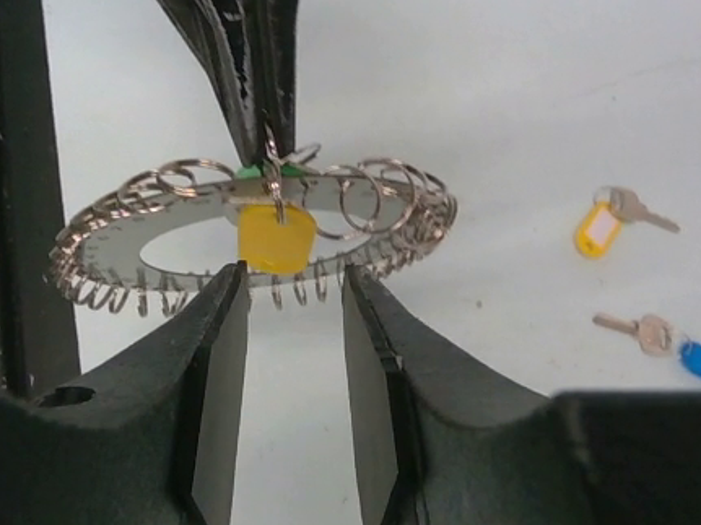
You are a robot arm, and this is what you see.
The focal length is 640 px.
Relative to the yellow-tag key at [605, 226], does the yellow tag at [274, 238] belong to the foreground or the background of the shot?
The foreground.

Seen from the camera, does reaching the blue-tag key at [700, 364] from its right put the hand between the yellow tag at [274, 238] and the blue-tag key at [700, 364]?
No.

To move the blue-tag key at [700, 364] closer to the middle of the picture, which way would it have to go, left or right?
Left.

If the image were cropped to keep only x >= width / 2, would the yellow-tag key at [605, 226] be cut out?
No.

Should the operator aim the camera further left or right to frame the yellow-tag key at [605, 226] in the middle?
Right.

